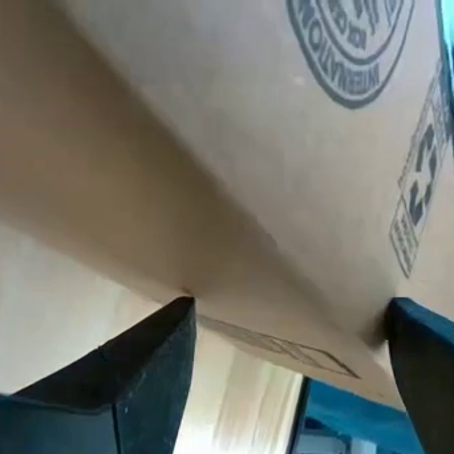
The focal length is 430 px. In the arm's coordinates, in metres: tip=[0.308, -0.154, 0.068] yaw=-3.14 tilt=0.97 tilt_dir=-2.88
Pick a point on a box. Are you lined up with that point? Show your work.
Box: pixel (217, 146)
Where the gripper would land if it went straight down: (279, 317)
Offset right in the picture: about -0.049 m
Offset up in the picture: about 0.038 m
Picture right, in the arm's axes = (cos(yaw), sin(yaw)) = (cos(-3.14), sin(-3.14)) = (-1.000, -0.002)
Picture up, in the arm's axes = (-sin(yaw), cos(yaw)) = (0.002, -1.000)
Move = offset right * picture right + offset up * picture up = -0.049 * (-1.000, -0.002) + 0.038 * (0.002, -1.000) = (0.049, -0.038) m
Goal = tip + move = (0.308, -0.154) + (0.049, -0.038) = (0.357, -0.192) m
Length of the move = sqrt(0.049^2 + (-0.038)^2) = 0.062 m
Lined up (within 0.02 m)? 0.062 >= 0.02, so no
